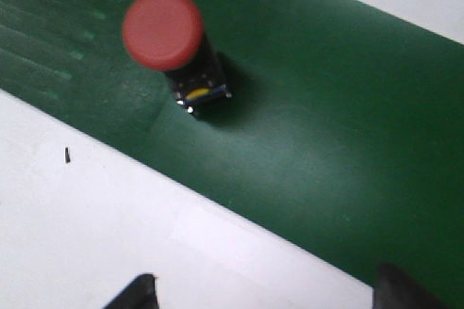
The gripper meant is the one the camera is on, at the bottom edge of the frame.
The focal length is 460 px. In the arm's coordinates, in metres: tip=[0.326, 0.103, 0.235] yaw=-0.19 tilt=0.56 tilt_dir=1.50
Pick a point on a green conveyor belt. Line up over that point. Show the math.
Green conveyor belt: at (372, 139)
Where the gripper would land: (295, 282)
Error right in the image ≈ 0.049 m
Error up in the image ≈ 0.082 m
Image right, in the arm's axes = (cos(yaw), sin(yaw)) = (cos(-0.19), sin(-0.19)) = (0.982, -0.189)
Image up, in the arm's axes = (-sin(yaw), cos(yaw)) = (0.189, 0.982)
Move = error right × image right + error up × image up = 0.049 × (0.982, -0.189) + 0.082 × (0.189, 0.982) = (0.064, 0.071) m
Goal = tip + move = (0.326, 0.103) + (0.064, 0.071) = (0.390, 0.174) m
Length of the move = √(0.064² + 0.071²) = 0.096 m
Lined up before moving (within 0.02 m)? 0.096 ≥ 0.02, so no
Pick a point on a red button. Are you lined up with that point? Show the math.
Red button: at (163, 26)
Where the gripper would land: (295, 282)
Error right in the image ≈ -0.051 m
Error up in the image ≈ 0.115 m
Image right, in the arm's axes = (cos(yaw), sin(yaw)) = (cos(-0.19), sin(-0.19)) = (0.982, -0.189)
Image up, in the arm's axes = (-sin(yaw), cos(yaw)) = (0.189, 0.982)
Move = error right × image right + error up × image up = -0.051 × (0.982, -0.189) + 0.115 × (0.189, 0.982) = (-0.028, 0.123) m
Goal = tip + move = (0.326, 0.103) + (-0.028, 0.123) = (0.298, 0.226) m
Length of the move = √((-0.028)² + 0.123²) = 0.126 m
Lined up (within 0.02 m)? 0.126 ≥ 0.02, so no
